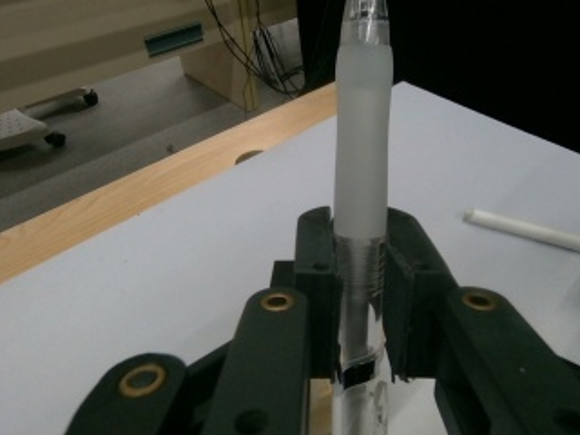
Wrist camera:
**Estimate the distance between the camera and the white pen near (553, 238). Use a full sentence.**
The camera is separated from the white pen near (553, 238) by 31.9 centimetres.

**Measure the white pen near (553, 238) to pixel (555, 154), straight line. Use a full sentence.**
The vector from the white pen near (553, 238) to pixel (555, 154) has a length of 14.8 centimetres.

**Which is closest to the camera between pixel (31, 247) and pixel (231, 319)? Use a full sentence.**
Weighing pixel (31, 247) against pixel (231, 319) for camera distance, the nearer is pixel (231, 319).

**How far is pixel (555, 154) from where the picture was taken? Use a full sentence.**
Judging by eye, pixel (555, 154) is 41.7 centimetres from the camera.

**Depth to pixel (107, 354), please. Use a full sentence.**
The image puts pixel (107, 354) at a depth of 28.2 centimetres.

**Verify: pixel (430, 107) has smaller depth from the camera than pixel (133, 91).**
Yep.

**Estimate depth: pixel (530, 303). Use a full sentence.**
The distance between the lens and pixel (530, 303) is 28.6 centimetres.

